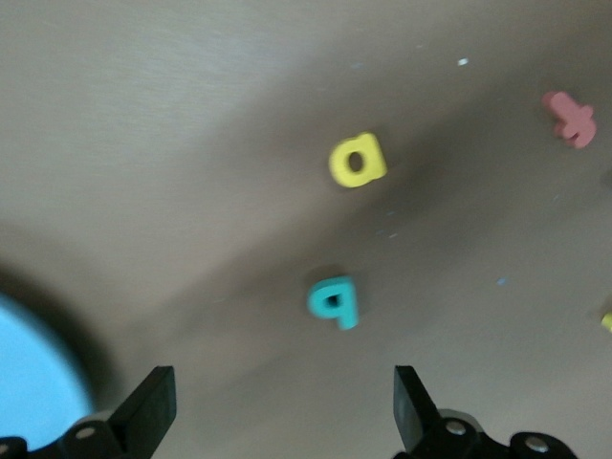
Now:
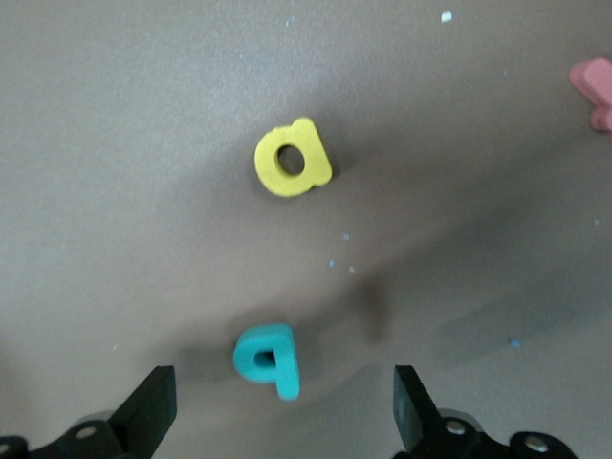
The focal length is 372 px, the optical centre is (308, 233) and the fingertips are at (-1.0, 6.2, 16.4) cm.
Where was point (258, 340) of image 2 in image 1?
[328, 290]
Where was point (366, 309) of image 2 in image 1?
[402, 263]
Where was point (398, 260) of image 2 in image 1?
[424, 229]
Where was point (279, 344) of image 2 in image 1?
[344, 292]
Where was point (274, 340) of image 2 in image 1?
[340, 289]
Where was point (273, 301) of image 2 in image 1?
[337, 258]
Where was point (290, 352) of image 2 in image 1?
[352, 296]
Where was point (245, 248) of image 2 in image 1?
[316, 223]
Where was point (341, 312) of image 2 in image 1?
[385, 265]
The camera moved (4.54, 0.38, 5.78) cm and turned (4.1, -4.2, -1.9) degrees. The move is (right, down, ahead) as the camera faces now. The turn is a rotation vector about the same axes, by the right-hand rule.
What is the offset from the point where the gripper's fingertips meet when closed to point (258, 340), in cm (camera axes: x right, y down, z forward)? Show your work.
Match in image 1: (328, 290)
Lens distortion: small
With the camera's turn undone = (328, 290) rotated by (-4.1, 4.2, 1.9) degrees = (354, 319)
Parallax in x = 354 − 258 = 96 px
Pixels from centre = 354 − 308 = 46 px
Depth = (focal length × move right − pixels from centre × move ahead) / parallax = (372 × 4.54 − 46 × 5.78) / 96 = (1688.88 − 265.88) / 96 = 1423 / 96 = 14.8 cm
Right of the camera = (x − centre x) × depth / focal length = (258 − 308) × 14.8 / 372 = -2.0 cm
Down from the camera = (y − centre y) × depth / focal length = (340 − 233) × 14.8 / 372 = 4.3 cm
From the fingertips = (right, down, depth) − fingertips = (-2.0, 4.3, 14.8) − (-1.0, 6.2, 16.4) = (-1.0, -1.9, -1.6) cm
Between the fingers? no
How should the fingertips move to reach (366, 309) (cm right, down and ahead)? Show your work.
Match in image 1: (402, 263)
Lens distortion: small
With the camera's turn undone = (402, 263) rotated by (-4.1, 4.2, 1.9) degrees = (431, 295)
Parallax in x = 431 − 366 = 65 px
Pixels from centre = 431 − 308 = 123 px
Depth = (focal length × move right − pixels from centre × move ahead) / parallax = (372 × 4.54 − 123 × 5.78) / 65 = (1688.88 − 710.94) / 65 = 977.94 / 65 = 15.0 cm
Right of the camera = (x − centre x) × depth / focal length = (366 − 308) × 15.0 / 372 = 2.3 cm
Down from the camera = (y − centre y) × depth / focal length = (309 − 233) × 15.0 / 372 = 3.1 cm
From the fingertips = (right, down, depth) − fingertips = (2.3, 3.1, 15.0) − (-1.0, 6.2, 16.4) = (3.3, -3.1, -1.4) cm
Between the fingers? no
